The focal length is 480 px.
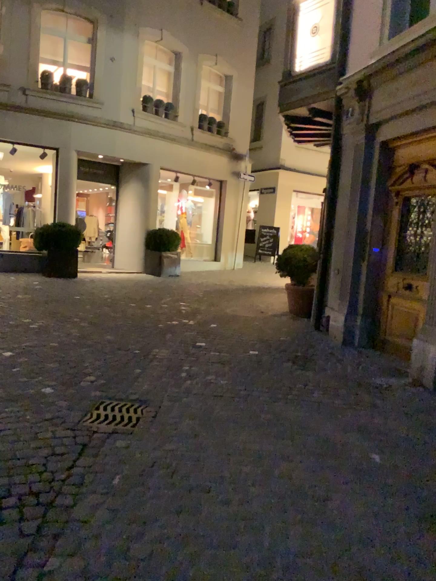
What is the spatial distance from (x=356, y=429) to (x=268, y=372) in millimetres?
1303

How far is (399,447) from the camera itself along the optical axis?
2.98 metres

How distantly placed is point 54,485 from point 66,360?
2009 millimetres

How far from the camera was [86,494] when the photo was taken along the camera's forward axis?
2291 millimetres

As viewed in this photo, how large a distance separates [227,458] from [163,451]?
37 centimetres

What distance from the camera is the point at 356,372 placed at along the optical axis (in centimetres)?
463

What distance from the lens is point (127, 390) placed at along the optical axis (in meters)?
3.76

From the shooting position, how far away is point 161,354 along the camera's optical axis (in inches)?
185

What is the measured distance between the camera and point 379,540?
2055 mm

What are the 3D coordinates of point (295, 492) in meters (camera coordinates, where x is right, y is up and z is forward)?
(0.39, -1.05, 2.40)

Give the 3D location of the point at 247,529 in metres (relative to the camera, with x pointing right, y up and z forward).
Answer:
(0.13, -1.07, 2.09)

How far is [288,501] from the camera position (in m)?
2.32

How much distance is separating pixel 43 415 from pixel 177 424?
886mm

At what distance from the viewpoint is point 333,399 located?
381cm

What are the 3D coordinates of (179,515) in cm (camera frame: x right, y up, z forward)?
(-17, -105, 216)

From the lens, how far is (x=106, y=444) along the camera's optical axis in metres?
2.81

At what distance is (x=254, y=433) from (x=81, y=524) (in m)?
1.30
